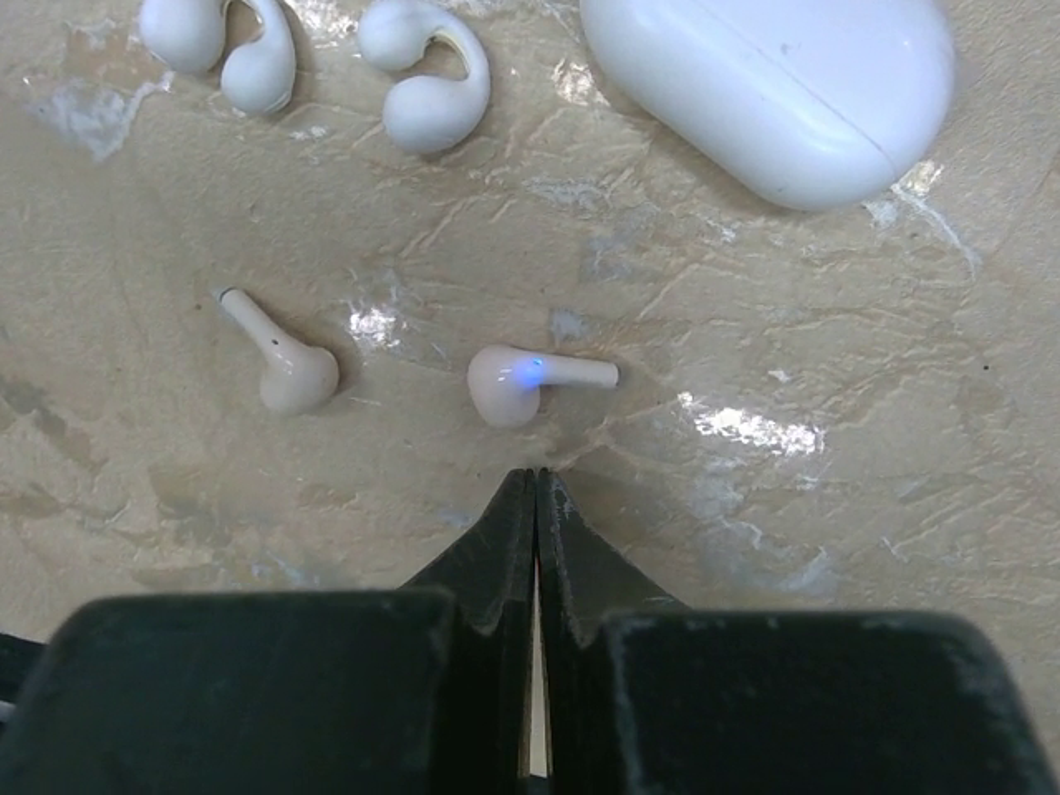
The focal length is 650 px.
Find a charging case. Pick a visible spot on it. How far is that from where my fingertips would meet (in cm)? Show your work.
Where the fingertips would meet: at (536, 486), depth ≈ 14.9 cm
Charging case: at (815, 98), depth ≈ 10.3 cm
Ahead = object depth − fingertip depth = 10.3 − 14.9 = -4.6 cm
Right of the fingertips ≈ 4.5 cm
Down from the fingertips ≈ -6.7 cm
Distance = √(ahead² + right² + down²) = √((-4.6)² + 4.5² + (-6.7)²) = 9.3 cm
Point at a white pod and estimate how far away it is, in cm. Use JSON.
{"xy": [433, 111], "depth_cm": 11.8}
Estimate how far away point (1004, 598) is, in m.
0.151
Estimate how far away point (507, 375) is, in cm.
13.8
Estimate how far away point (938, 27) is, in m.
0.101
